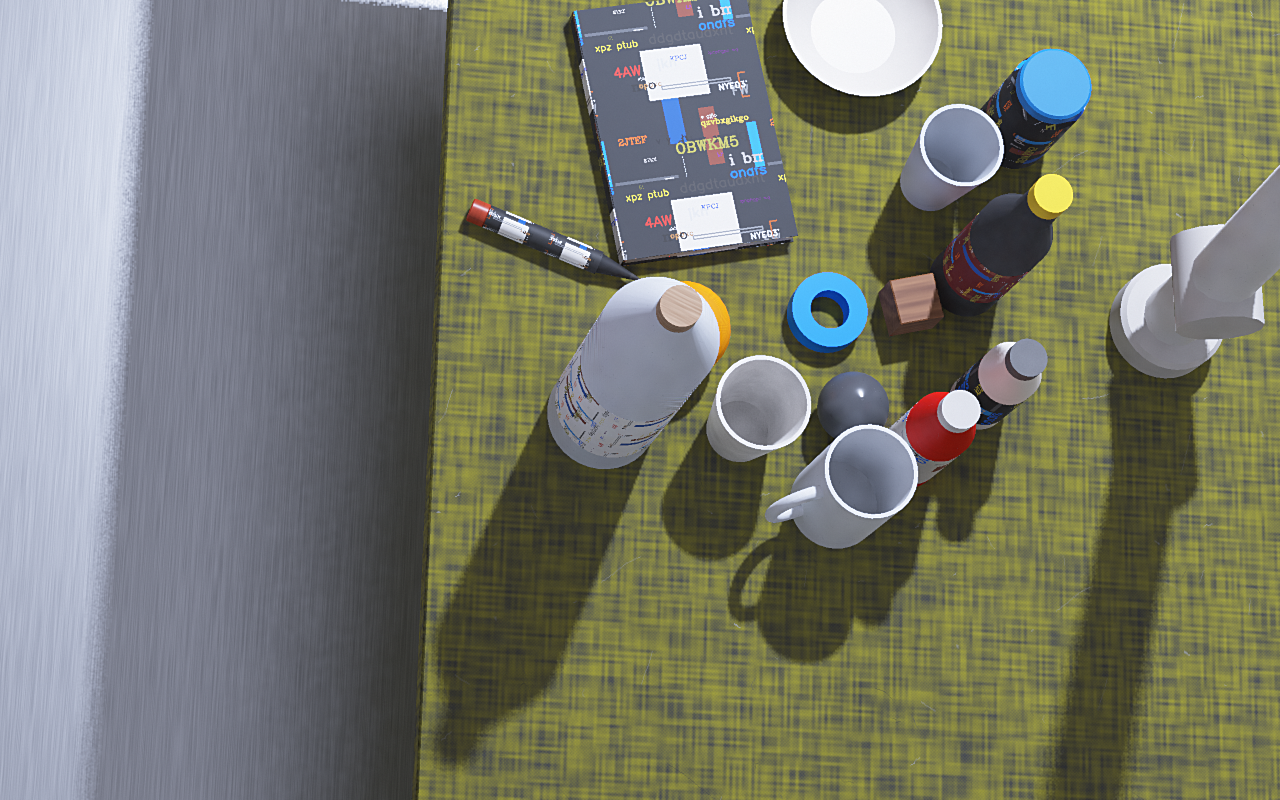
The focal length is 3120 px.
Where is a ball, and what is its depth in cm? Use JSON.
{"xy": [852, 403], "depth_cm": 243.0}
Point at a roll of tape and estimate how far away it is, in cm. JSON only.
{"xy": [811, 328], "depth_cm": 247.8}
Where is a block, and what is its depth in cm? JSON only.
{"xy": [911, 304], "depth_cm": 248.0}
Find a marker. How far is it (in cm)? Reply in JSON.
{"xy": [545, 240], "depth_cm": 245.5}
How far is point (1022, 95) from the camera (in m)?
2.451
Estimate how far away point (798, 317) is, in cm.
247.8
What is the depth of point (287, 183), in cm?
315.6
